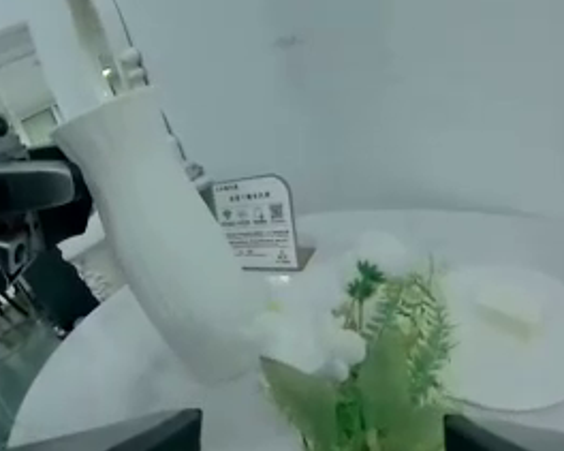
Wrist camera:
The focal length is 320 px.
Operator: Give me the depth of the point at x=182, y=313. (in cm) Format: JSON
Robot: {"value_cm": 23.2}
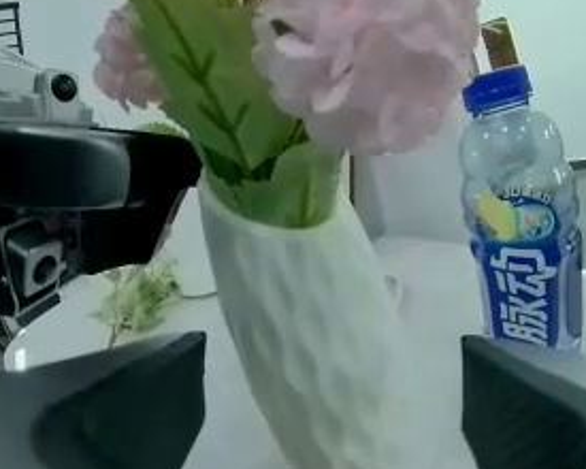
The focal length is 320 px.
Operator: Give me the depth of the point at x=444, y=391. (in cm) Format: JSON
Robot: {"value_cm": 22.4}
